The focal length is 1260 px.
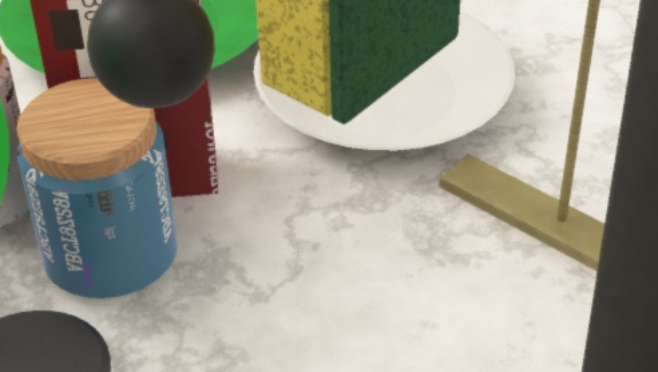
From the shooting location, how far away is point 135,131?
0.668 m

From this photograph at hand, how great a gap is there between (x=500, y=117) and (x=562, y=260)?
0.138 metres

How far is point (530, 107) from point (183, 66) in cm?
49.7

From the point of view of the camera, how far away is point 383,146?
30.88 inches

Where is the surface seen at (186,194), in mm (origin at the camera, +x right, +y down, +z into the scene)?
(-88, 5, 785)

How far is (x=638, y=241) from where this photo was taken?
0.980 feet

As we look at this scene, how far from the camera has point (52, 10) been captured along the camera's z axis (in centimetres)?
68.7

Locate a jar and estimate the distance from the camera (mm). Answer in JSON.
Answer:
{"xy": [96, 190], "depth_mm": 663}

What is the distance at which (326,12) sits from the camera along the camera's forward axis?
16.06 inches

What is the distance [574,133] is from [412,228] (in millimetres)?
119

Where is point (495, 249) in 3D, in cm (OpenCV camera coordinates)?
(9.9, 3.8, 74.7)

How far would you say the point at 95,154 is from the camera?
0.654 metres

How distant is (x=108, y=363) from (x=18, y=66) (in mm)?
320

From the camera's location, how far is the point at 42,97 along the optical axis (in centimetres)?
69.2

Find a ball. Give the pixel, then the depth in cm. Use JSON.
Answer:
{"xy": [150, 46], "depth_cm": 38.0}

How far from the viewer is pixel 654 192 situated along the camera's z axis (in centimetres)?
28.8
